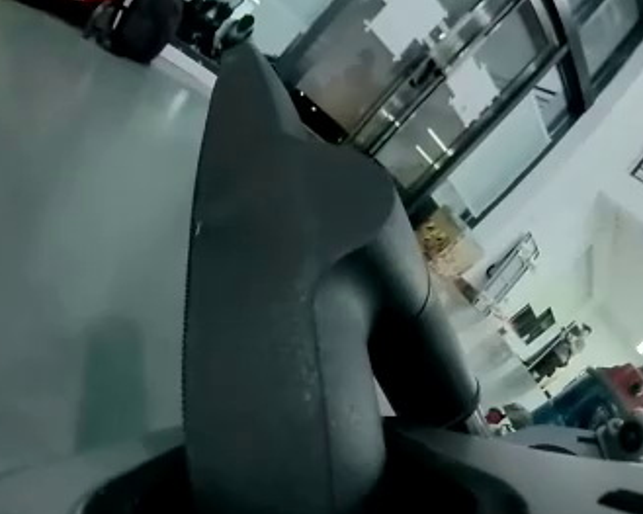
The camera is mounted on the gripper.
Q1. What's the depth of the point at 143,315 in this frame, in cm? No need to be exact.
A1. 26 cm

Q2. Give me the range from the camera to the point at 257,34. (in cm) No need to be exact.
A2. 164 cm

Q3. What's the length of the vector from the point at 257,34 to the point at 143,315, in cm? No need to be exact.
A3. 206 cm

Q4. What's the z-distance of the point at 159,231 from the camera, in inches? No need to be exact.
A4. 15 in

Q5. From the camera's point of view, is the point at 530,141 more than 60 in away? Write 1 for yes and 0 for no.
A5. 1

